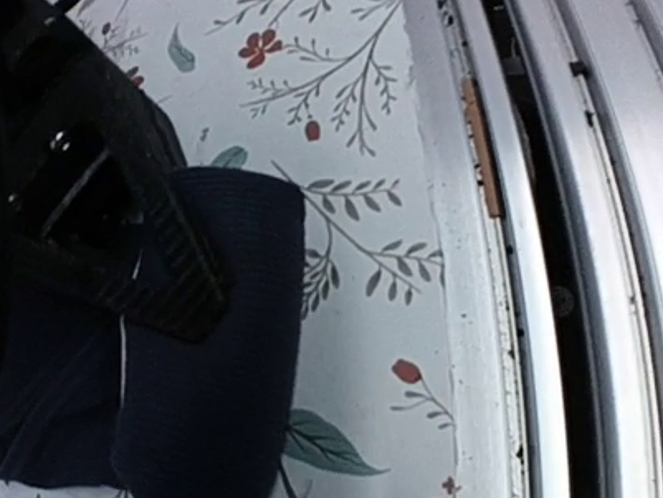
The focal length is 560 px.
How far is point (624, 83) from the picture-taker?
16.4 centimetres

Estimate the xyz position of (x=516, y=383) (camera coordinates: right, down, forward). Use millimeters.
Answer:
(54, 38, 156)

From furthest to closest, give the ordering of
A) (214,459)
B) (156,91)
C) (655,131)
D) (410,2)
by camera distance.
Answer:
(156,91) → (410,2) → (655,131) → (214,459)

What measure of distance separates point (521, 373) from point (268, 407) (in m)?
0.077

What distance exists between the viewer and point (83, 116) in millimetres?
135

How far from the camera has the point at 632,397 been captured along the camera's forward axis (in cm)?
13.4

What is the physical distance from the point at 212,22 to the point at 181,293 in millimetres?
142

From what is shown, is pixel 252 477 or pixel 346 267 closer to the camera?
pixel 252 477

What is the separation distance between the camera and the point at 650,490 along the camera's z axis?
0.409 feet

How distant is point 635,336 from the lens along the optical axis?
14.0 cm

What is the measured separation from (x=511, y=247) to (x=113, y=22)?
0.211 m

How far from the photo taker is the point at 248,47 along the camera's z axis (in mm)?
214

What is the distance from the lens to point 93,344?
6.74 inches

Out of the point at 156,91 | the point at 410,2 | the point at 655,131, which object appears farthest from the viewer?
the point at 156,91

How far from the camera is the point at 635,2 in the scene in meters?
0.173

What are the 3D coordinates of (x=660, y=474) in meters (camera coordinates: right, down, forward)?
(0.090, 0.057, 0.125)

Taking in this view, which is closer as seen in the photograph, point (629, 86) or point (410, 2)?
point (629, 86)

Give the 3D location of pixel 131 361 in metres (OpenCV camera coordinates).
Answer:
(-0.049, 0.027, 0.130)

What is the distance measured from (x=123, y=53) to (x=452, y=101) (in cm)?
15.0

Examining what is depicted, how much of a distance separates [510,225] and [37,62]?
5.54 inches

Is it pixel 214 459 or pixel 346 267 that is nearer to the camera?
pixel 214 459

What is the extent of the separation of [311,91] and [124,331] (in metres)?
0.109

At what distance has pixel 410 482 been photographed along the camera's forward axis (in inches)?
5.65
